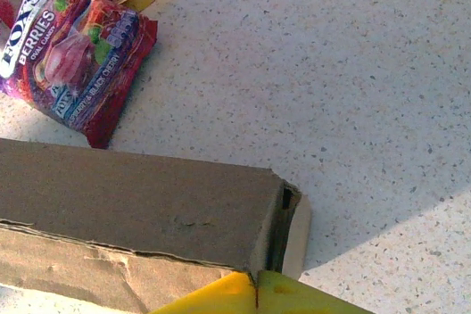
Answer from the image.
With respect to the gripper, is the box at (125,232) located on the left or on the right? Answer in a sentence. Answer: Aligning the TCP with the box at (125,232) requires a shift to the left.
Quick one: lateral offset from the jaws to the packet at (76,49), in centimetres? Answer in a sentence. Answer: In the left-right direction, the packet at (76,49) is displaced from the claw by 15.1 cm to the left.
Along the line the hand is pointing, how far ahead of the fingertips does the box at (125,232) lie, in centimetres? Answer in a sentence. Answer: The approach-axis offset between the TCP and the box at (125,232) is 0.8 cm.
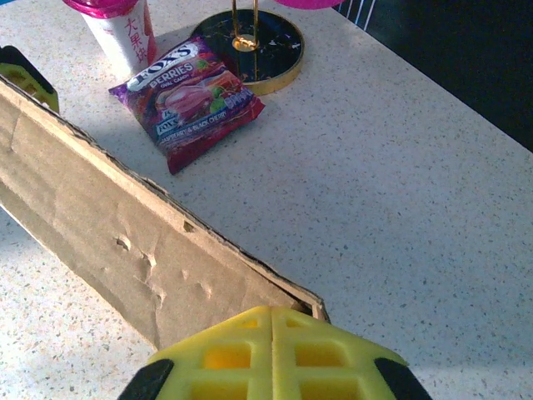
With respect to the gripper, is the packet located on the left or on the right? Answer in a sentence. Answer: Aligning the TCP with the packet requires a shift to the left.
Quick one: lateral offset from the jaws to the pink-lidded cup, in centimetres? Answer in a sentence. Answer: In the left-right direction, the pink-lidded cup is displaced from the claw by 16.5 cm to the left.
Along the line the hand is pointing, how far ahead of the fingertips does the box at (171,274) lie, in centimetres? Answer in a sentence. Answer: The approach-axis offset between the TCP and the box is 4.0 cm.
